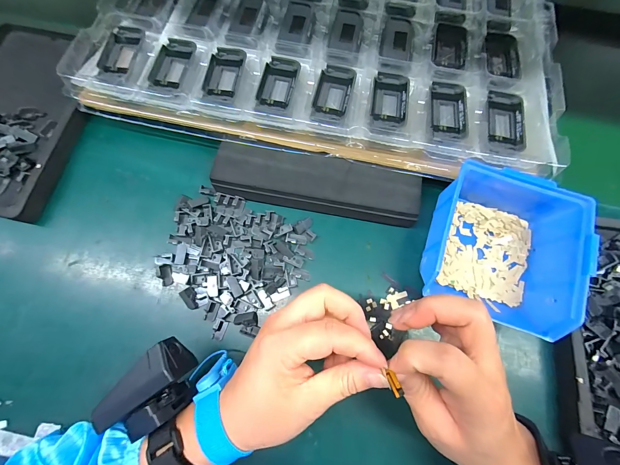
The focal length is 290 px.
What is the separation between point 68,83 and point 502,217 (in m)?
0.481

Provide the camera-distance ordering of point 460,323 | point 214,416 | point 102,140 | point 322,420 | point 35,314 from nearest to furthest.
1. point 460,323
2. point 214,416
3. point 322,420
4. point 35,314
5. point 102,140

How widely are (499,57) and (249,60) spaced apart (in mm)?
287

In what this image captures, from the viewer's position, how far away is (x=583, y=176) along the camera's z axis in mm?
1086

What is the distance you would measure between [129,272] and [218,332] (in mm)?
116

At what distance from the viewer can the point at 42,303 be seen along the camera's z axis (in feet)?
0.967

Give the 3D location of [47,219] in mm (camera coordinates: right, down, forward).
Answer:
(-291, -14, 318)

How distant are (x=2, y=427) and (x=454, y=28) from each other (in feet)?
2.037

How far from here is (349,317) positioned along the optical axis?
19.4 centimetres

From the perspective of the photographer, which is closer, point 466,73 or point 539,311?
point 539,311

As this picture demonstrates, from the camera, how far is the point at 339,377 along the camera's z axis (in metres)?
0.183

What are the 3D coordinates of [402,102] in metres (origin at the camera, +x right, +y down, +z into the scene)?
(0.097, -0.135, 0.299)

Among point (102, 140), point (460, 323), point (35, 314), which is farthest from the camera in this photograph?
point (102, 140)

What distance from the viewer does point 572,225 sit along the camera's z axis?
0.877 feet

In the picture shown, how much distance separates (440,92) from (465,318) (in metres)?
0.248

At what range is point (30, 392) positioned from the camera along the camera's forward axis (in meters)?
0.273

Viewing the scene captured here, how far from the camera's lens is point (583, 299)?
23.6 centimetres

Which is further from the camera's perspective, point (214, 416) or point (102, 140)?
point (102, 140)

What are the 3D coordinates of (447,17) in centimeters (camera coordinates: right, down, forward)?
(16.8, -26.3, 35.1)

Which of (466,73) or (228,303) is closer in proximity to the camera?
(228,303)

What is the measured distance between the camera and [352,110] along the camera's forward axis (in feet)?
0.961

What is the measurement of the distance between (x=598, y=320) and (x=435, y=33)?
0.347 metres

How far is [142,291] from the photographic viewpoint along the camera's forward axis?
11.77 inches
